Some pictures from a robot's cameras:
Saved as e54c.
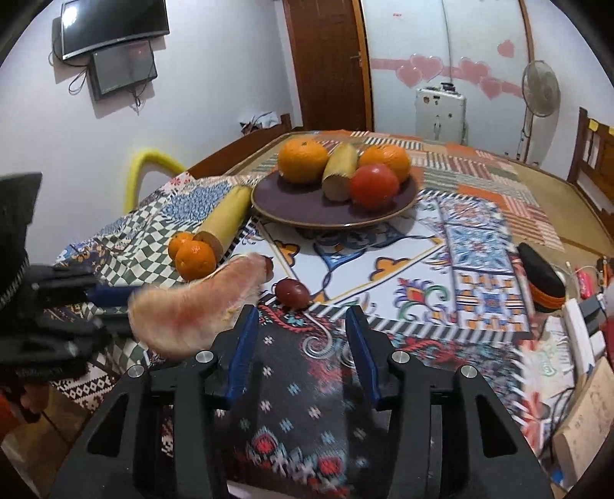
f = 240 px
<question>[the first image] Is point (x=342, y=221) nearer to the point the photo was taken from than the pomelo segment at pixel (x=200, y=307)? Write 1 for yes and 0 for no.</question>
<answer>0</answer>
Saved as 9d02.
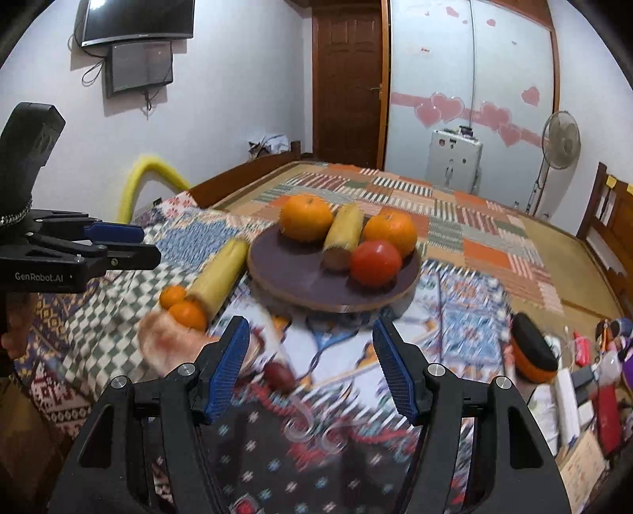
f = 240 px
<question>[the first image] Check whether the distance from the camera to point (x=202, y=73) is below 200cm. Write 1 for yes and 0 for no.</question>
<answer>1</answer>
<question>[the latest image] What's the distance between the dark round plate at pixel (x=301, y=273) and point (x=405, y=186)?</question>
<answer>102.1cm</answer>
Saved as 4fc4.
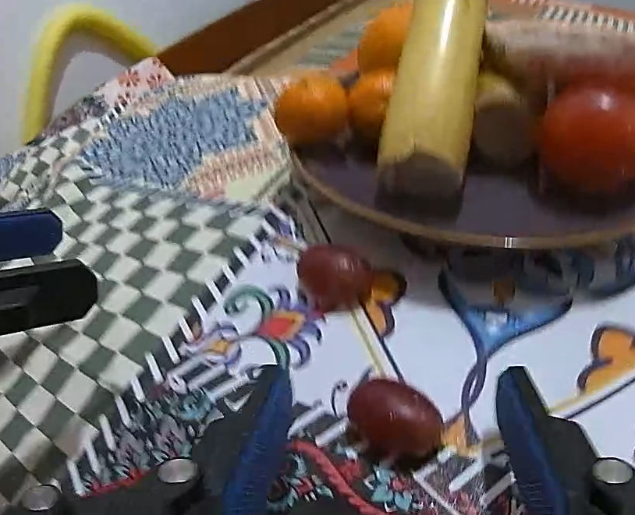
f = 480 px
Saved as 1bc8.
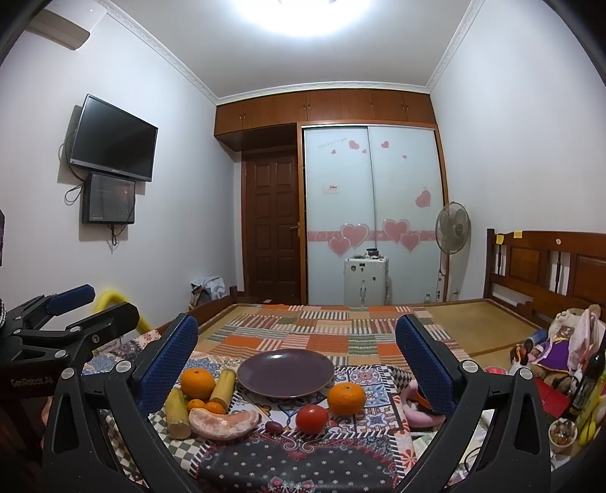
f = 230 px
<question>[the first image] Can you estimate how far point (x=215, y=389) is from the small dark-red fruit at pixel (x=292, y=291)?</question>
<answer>10.3cm</answer>
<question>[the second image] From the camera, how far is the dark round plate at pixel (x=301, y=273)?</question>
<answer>26.9cm</answer>
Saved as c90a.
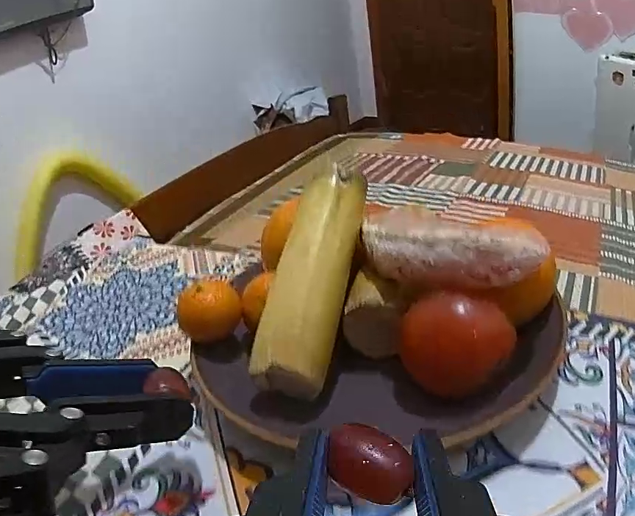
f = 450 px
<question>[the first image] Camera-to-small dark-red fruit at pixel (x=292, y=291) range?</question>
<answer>16.4cm</answer>
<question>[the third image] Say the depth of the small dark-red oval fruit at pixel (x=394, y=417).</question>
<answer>12.1cm</answer>
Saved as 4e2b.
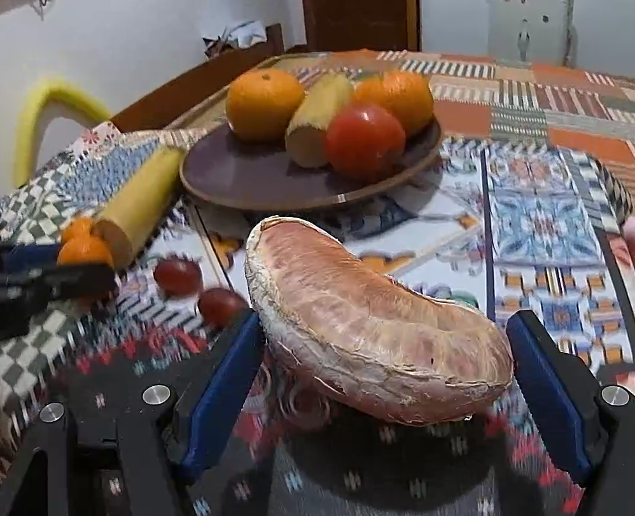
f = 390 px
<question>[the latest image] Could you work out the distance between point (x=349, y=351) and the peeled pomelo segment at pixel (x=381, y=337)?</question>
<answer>0.9cm</answer>
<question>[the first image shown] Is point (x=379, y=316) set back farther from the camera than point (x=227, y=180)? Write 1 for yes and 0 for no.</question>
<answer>0</answer>
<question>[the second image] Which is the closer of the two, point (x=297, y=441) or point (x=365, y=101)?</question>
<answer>point (x=297, y=441)</answer>
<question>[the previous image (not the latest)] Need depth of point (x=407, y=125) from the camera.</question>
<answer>284.6cm</answer>
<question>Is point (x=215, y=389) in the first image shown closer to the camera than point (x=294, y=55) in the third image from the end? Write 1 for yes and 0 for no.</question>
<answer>1</answer>
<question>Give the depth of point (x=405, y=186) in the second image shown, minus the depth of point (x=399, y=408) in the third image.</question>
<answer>96.5cm</answer>
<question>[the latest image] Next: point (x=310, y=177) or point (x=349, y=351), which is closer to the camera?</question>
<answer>point (x=349, y=351)</answer>
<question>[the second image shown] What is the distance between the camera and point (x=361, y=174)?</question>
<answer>119.7cm</answer>
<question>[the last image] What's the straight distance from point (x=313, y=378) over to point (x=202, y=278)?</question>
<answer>12.7cm</answer>
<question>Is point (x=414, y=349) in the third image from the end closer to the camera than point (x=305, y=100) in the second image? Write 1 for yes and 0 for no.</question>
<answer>1</answer>
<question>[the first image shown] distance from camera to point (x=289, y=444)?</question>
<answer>9.7cm</answer>
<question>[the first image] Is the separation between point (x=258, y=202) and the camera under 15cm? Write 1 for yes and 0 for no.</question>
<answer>0</answer>
